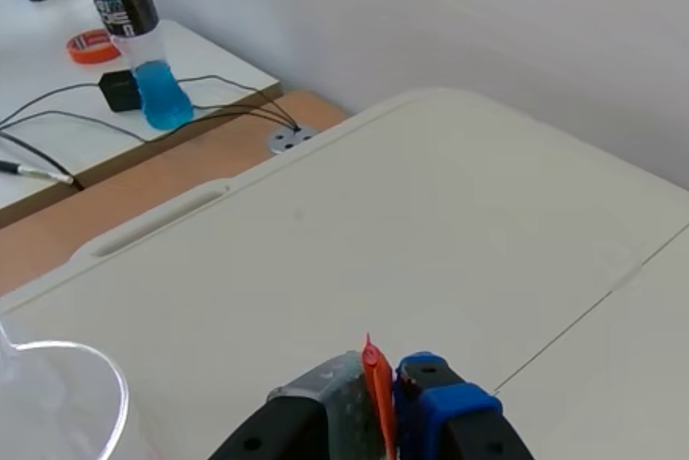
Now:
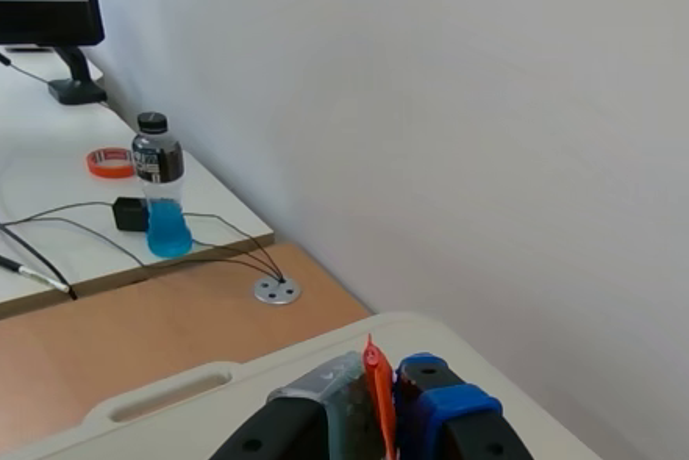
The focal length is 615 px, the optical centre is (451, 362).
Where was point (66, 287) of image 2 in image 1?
[69, 178]
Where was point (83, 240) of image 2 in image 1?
[79, 128]
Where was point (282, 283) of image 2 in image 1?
[297, 132]
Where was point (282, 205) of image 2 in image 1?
[281, 47]
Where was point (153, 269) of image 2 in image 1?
[158, 144]
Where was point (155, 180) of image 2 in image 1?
[129, 33]
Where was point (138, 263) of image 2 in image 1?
[140, 141]
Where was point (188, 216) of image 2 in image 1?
[183, 82]
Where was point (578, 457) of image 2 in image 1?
[676, 204]
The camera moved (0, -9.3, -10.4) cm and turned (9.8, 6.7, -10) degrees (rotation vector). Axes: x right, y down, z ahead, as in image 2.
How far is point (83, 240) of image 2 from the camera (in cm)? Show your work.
Match in image 1: (79, 128)
Lens distortion: too large to triangulate
Depth ≈ 97.0 cm
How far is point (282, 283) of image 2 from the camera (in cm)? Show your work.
Match in image 1: (297, 132)
Lens distortion: small
With the camera's turn undone = (297, 132) rotated by (-9.8, -6.7, 10) degrees = (261, 211)
Disparity in y = 211 − 283 = -72 px
Pixels from centre = 211 − 362 = -151 px
Depth = (focal length × move down − pixels from centre × move ahead) / disparity = (615 × (-9.3) − (-151) × (-10.4)) / (-72) = (-5719.5 − 1570.4) / (-72) = -7289.9 / (-72) = 101.2 cm
